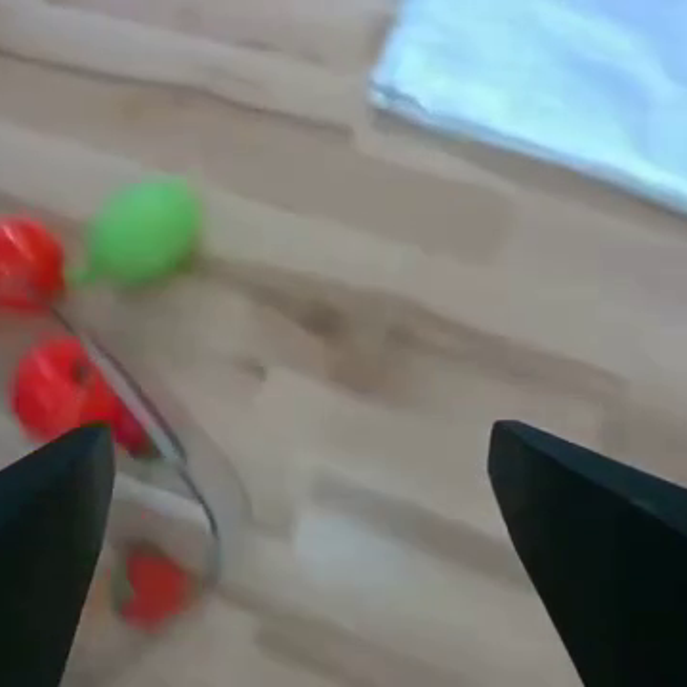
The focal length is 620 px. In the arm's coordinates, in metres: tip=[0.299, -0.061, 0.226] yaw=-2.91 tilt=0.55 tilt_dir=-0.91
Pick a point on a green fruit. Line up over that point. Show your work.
Green fruit: at (145, 222)
Spot straight below the gripper: (389, 435)
Offset right in the image ≈ -0.123 m
Offset up in the image ≈ 0.113 m
Image right, in the arm's axes = (cos(yaw), sin(yaw)) = (cos(-2.91), sin(-2.91)) = (-0.973, -0.230)
Image up, in the arm's axes = (-sin(yaw), cos(yaw)) = (0.230, -0.973)
Move = offset right * image right + offset up * image up = -0.123 * (-0.973, -0.230) + 0.113 * (0.230, -0.973) = (0.146, -0.082) m
New position = tip + move = (0.299, -0.061) + (0.146, -0.082) = (0.445, -0.143) m
Length of the move = sqrt(0.146^2 + (-0.082)^2) = 0.167 m
Already lined up (within 0.02 m)? 0.167 >= 0.02, so no
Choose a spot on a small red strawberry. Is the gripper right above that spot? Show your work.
Small red strawberry: at (155, 588)
Spot straight below the gripper: (389, 435)
Offset right in the image ≈ -0.131 m
Offset up in the image ≈ -0.085 m
Image right, in the arm's axes = (cos(yaw), sin(yaw)) = (cos(-2.91), sin(-2.91)) = (-0.973, -0.230)
Image up, in the arm's axes = (-sin(yaw), cos(yaw)) = (0.230, -0.973)
Move = offset right * image right + offset up * image up = -0.131 * (-0.973, -0.230) + (-0.085) * (0.230, -0.973) = (0.108, 0.113) m
New position = tip + move = (0.299, -0.061) + (0.108, 0.113) = (0.407, 0.052) m
Length of the move = sqrt(0.108^2 + 0.113^2) = 0.156 m
Lined up (within 0.02 m)? 0.156 >= 0.02, so no
